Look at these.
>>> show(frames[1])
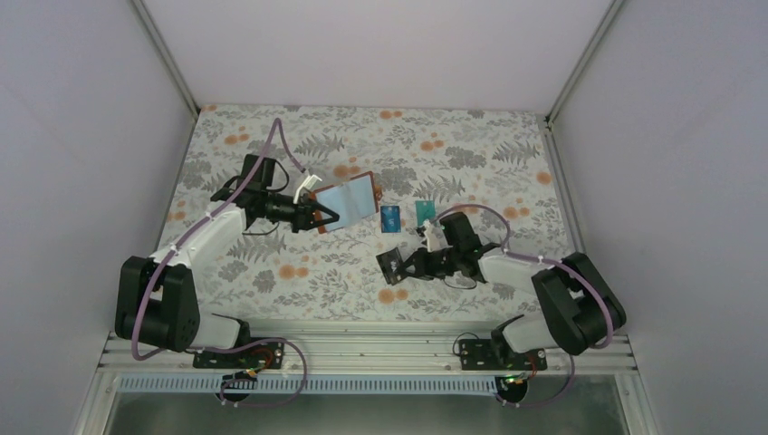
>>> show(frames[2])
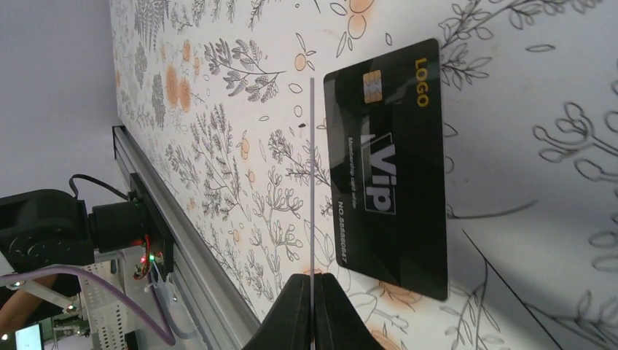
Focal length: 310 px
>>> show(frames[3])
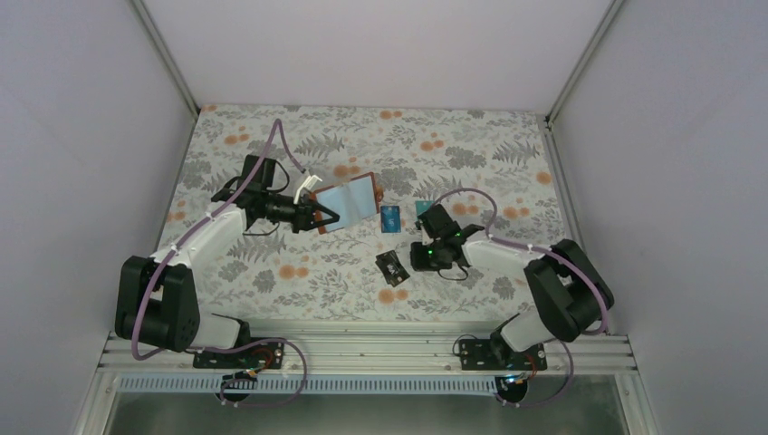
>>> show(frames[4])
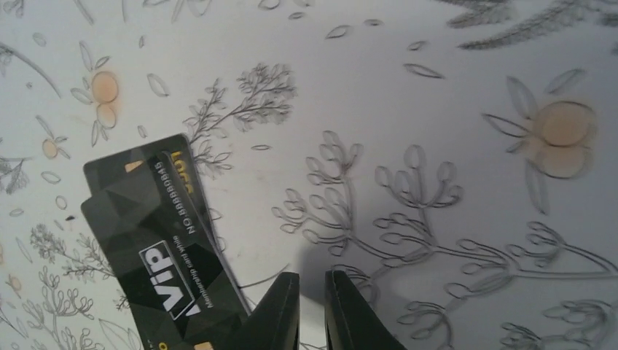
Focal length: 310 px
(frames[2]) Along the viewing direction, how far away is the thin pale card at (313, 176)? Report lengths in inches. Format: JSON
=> {"result_in": 5.9}
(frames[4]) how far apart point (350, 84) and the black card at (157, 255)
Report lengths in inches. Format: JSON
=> {"result_in": 3.7}
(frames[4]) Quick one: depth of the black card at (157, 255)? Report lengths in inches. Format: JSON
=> {"result_in": 4.7}
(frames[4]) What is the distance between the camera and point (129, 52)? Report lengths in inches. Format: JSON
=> {"result_in": 4.1}
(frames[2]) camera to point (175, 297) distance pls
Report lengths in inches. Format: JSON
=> {"result_in": 14.5}
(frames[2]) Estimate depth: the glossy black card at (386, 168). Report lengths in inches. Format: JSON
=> {"result_in": 4.6}
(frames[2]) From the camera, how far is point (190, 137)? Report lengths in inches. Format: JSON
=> {"result_in": 11.2}
